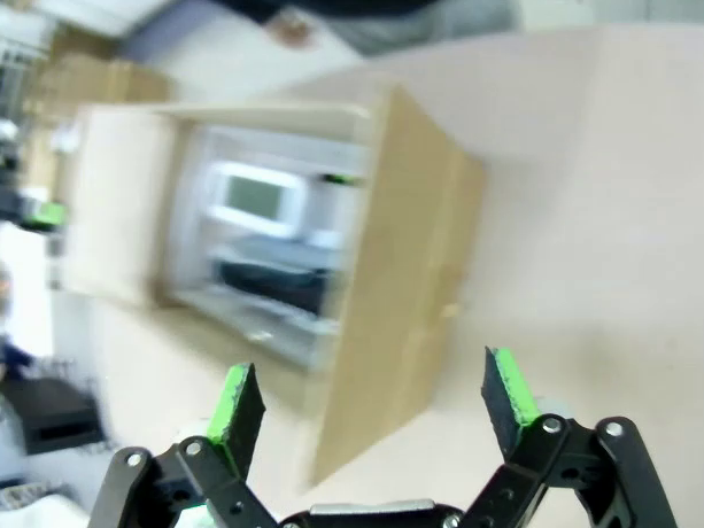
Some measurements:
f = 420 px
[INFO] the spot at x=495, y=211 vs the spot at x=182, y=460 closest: spot at x=182, y=460
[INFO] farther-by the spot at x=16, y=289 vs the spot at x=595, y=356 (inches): 38.9
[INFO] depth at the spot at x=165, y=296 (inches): 20.2
